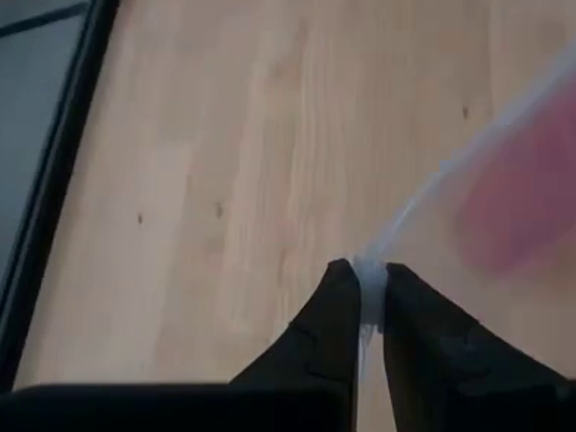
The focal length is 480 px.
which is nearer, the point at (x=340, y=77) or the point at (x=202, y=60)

In the comparison between the point at (x=340, y=77) and the point at (x=202, y=60), the closer to the camera is the point at (x=340, y=77).

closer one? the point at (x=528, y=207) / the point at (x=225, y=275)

Out of the point at (x=528, y=207) and the point at (x=225, y=275), closest to the camera is the point at (x=528, y=207).

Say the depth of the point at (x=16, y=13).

The point at (x=16, y=13) is at a depth of 217.9 cm.

